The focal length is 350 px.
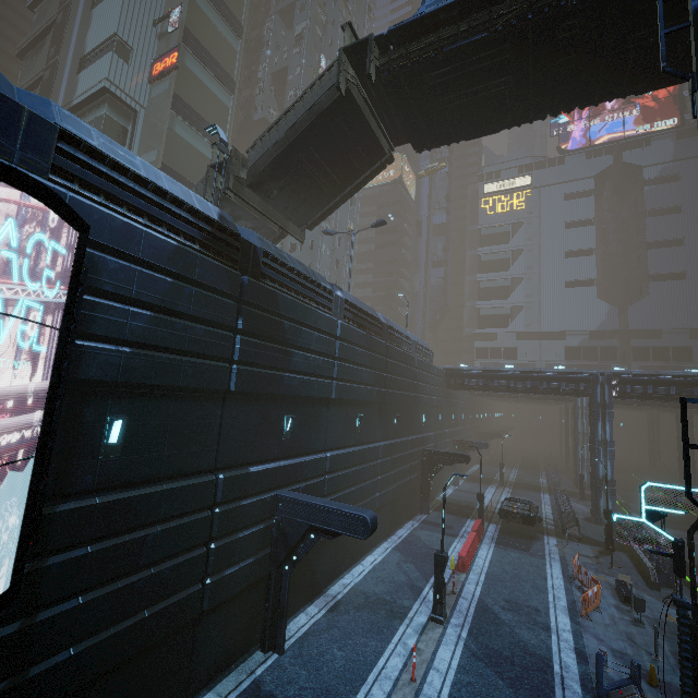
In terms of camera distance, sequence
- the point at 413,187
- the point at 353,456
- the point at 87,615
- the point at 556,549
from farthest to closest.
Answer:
the point at 413,187
the point at 556,549
the point at 353,456
the point at 87,615

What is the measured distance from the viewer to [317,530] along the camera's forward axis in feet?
37.2

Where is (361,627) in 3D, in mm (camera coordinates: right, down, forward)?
(467, 10367, 12984)

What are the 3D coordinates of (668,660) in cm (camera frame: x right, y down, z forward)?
(1141, 1114, 1248)

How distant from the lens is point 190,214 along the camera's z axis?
9.83 m

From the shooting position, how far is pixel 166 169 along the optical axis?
1045 inches

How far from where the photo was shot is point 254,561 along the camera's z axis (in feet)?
36.8

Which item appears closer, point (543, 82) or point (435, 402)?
point (543, 82)

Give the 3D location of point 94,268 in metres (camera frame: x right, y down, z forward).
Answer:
(-5.21, -1.64, 7.14)

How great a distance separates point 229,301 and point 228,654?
10.6 m

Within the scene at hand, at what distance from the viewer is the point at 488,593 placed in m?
16.0

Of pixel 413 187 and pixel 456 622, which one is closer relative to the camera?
pixel 456 622

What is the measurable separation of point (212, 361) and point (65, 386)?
3549 mm

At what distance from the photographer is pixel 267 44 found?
45.8 m

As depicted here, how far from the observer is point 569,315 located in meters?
65.6

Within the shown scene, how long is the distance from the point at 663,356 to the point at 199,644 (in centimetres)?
7540

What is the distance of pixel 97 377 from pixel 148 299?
6.75 feet

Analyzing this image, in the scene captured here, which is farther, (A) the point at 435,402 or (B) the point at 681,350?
(B) the point at 681,350

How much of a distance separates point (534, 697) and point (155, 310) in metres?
15.4

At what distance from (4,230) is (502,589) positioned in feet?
70.7

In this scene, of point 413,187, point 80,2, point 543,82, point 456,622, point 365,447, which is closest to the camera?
point 543,82

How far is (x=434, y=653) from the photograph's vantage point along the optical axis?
39.2 feet

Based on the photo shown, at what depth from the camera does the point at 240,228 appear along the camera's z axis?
1232 cm
